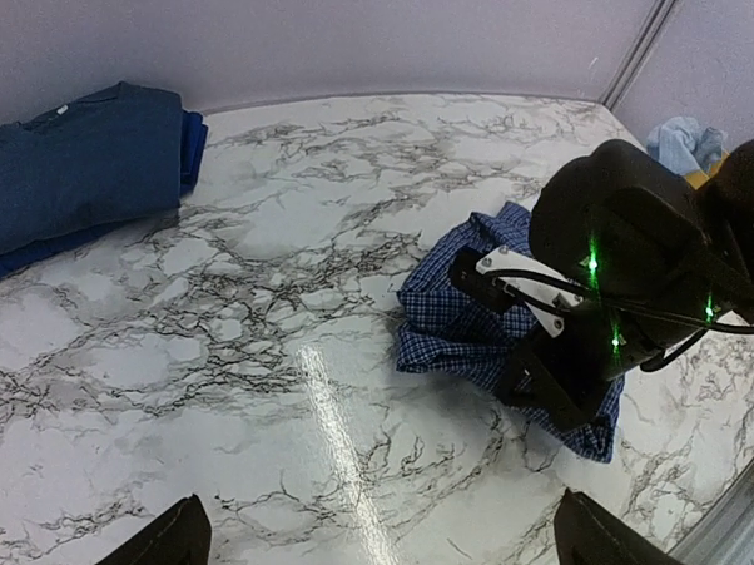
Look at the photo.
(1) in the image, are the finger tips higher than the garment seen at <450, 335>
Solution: no
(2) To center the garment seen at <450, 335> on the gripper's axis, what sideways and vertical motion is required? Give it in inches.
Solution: 2.4 inches right, 3.4 inches down
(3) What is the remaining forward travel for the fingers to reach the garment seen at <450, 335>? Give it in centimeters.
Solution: approx. 25.7 centimeters
